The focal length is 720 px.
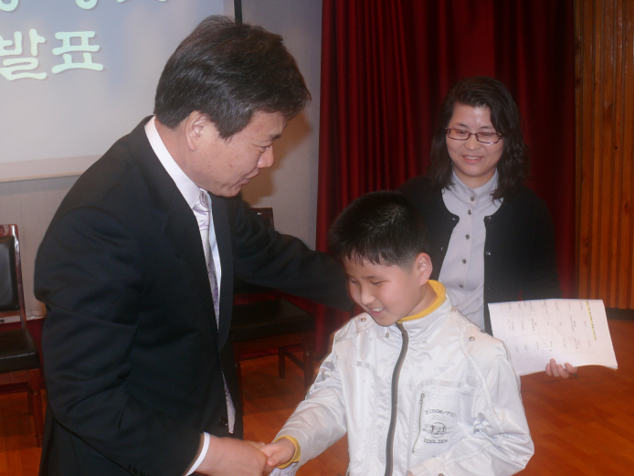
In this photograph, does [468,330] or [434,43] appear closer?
[468,330]

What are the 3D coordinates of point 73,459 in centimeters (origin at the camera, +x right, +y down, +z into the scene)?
(-44, 40, 131)

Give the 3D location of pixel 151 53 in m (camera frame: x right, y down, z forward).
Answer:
(-0.85, -0.94, 3.78)

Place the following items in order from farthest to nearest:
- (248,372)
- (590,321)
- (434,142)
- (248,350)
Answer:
(248,372) > (248,350) > (434,142) > (590,321)

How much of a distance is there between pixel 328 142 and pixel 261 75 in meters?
3.10

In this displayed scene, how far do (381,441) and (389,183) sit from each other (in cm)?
311

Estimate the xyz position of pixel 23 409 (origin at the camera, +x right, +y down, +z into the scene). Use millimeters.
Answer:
(-1566, 916, 3829)

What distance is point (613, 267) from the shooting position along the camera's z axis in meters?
4.88

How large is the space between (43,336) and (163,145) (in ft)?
1.32

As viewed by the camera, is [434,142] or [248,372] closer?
[434,142]

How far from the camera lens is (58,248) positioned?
1.17 m

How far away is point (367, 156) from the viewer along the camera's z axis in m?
4.39

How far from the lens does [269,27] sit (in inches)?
170

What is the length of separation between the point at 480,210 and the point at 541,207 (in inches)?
7.1

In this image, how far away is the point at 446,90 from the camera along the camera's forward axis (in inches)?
172

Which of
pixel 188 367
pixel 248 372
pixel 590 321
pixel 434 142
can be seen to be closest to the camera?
pixel 188 367

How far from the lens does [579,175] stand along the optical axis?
15.9 feet

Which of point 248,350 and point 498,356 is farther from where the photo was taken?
point 248,350

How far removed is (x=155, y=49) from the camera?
3.78m

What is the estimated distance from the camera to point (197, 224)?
1.35 m

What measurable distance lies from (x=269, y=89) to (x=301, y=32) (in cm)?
326

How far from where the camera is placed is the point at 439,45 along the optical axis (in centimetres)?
438

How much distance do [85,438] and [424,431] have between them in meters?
0.63
